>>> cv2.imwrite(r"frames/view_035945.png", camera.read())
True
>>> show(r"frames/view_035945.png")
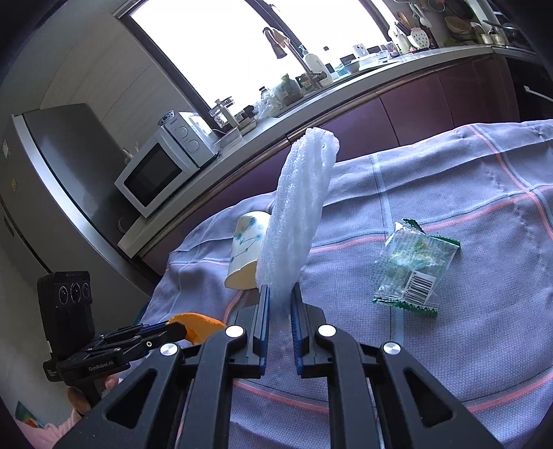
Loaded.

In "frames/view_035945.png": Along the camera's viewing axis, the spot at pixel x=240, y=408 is 13.4 centimeters out.
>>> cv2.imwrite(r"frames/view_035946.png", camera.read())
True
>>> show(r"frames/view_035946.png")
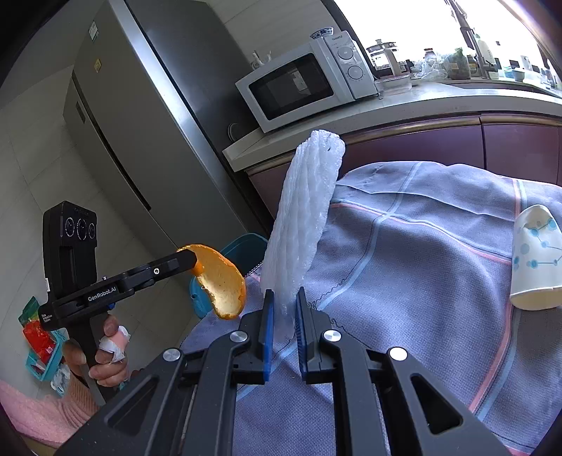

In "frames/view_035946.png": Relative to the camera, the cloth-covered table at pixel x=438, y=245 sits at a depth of 16.2 centimeters.
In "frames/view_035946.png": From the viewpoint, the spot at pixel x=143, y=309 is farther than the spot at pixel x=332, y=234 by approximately 93.7 centimeters.
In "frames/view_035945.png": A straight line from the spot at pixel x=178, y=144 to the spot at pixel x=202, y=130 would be 14.2 centimeters long.
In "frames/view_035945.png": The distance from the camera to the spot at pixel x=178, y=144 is 70.7 centimeters.
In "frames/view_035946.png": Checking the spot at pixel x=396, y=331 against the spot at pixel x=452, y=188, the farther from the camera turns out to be the spot at pixel x=452, y=188.
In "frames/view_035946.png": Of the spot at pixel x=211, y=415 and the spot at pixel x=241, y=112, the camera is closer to the spot at pixel x=211, y=415.
